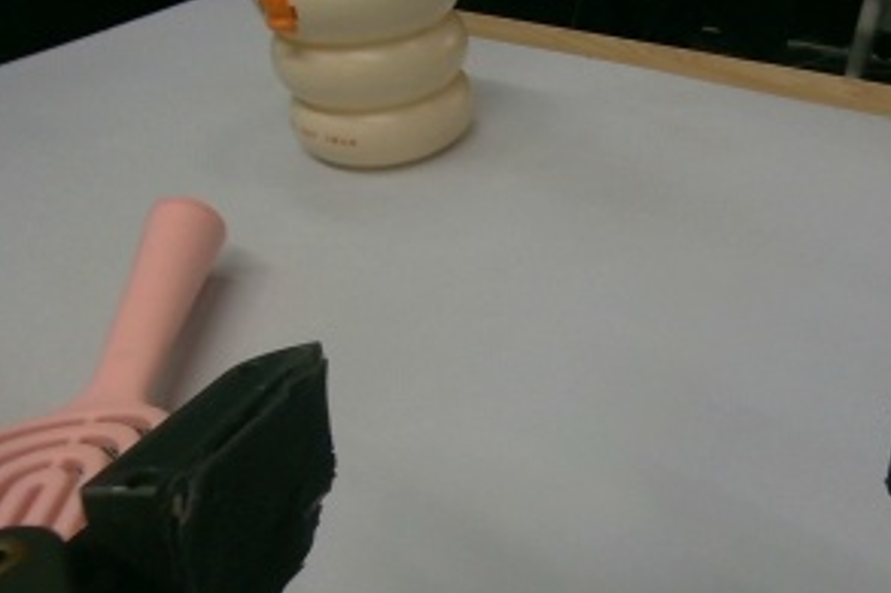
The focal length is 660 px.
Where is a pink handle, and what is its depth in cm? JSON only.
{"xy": [183, 232], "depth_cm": 26.0}
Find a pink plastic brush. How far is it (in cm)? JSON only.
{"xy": [1, 482], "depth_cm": 18.2}
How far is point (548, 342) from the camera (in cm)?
25.3
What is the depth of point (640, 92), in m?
0.414
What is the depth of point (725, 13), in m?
1.816
